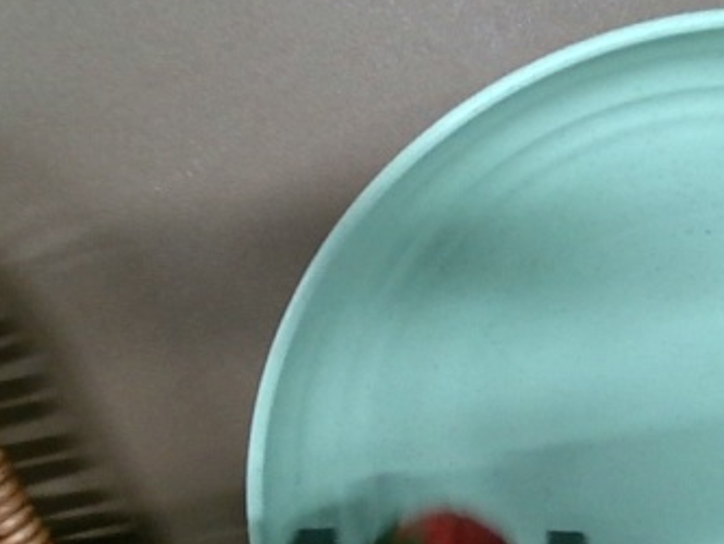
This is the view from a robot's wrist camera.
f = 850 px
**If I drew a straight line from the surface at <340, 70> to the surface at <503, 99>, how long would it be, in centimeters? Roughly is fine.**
Roughly 4 centimeters.

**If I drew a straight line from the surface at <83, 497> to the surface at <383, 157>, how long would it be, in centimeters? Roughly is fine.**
Roughly 11 centimeters.

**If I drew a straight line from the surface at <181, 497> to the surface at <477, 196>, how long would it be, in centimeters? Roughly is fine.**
Roughly 10 centimeters.

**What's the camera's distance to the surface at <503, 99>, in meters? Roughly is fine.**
Depth: 0.15 meters.

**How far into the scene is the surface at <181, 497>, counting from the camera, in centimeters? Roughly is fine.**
Estimated at 20 centimeters.

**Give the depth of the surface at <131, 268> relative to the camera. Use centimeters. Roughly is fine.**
Approximately 19 centimeters.

